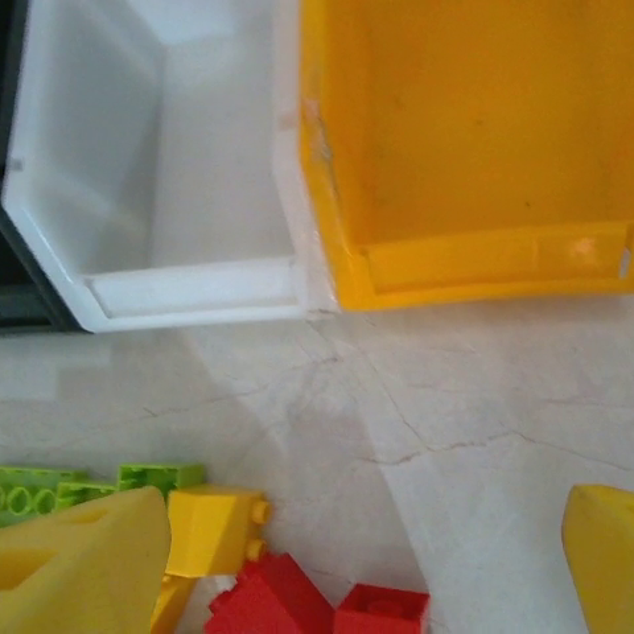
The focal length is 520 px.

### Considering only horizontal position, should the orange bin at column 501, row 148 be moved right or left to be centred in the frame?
Left

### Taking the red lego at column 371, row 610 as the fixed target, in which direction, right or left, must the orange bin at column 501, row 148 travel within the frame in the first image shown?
Left

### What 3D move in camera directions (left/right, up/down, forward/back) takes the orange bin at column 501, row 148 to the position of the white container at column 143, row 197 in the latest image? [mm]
175 millimetres left; 14 millimetres down; 35 millimetres forward

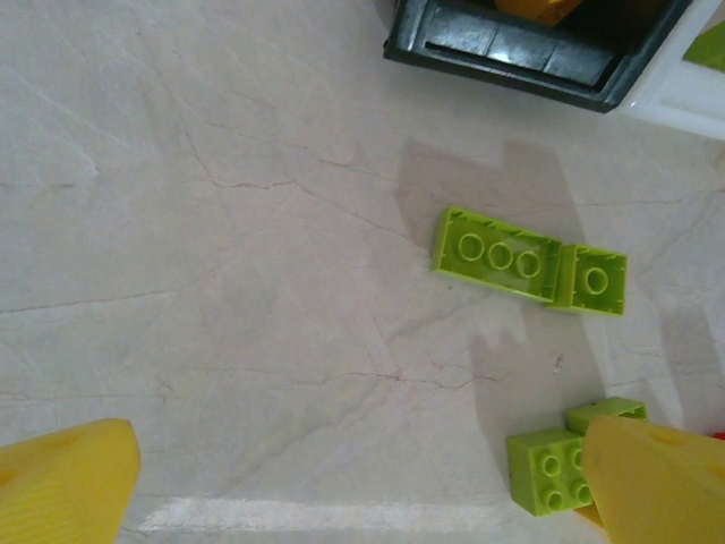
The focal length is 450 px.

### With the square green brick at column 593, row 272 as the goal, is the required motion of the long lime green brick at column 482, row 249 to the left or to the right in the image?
Right

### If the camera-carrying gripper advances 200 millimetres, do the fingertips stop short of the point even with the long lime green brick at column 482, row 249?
No

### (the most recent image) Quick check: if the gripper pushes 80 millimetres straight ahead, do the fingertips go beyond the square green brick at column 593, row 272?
No

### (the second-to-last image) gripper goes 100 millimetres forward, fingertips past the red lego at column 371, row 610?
Yes

